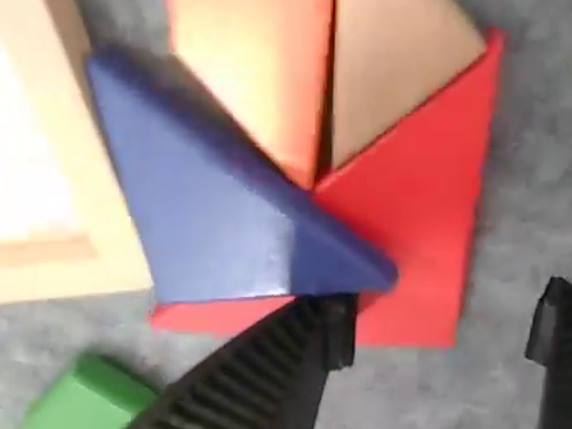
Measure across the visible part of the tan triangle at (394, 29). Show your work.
Actual size ≈ 2.3 cm
Edges: (337, 27), (479, 33)
Size in pixels = √((479 - 337)² + (33 - 27)²) = 142 px
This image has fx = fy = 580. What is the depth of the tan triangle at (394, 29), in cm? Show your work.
Depth = focal length × actual size / size in pixels = 580 × 2.3 / 142 = 9.4 cm
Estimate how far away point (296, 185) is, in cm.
10.9
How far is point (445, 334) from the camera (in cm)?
12.9
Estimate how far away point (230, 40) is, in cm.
9.5
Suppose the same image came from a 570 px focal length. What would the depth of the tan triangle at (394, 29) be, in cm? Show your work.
Depth = focal length × actual size / size in pixels = 570 × 2.3 / 142 = 9.2 cm
